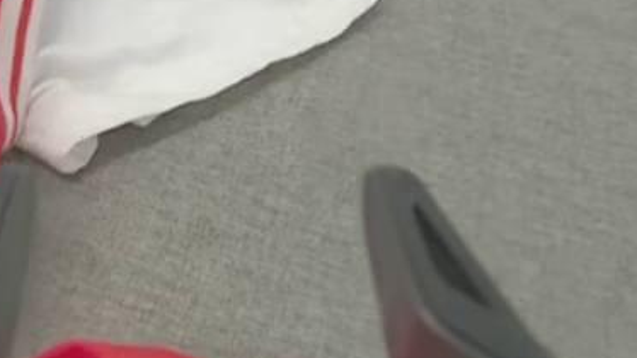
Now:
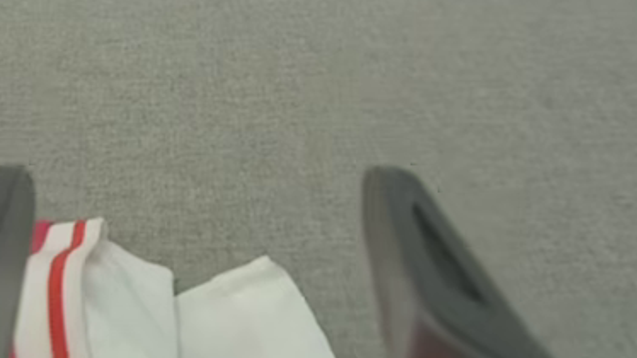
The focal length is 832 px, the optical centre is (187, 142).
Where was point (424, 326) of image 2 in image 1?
on the gripper
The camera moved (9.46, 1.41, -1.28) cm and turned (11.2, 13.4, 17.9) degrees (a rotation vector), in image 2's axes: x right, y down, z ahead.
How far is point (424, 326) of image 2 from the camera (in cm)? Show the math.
In image 1: it moves with the camera, so can't triangulate
Estimated depth: about 8.5 cm
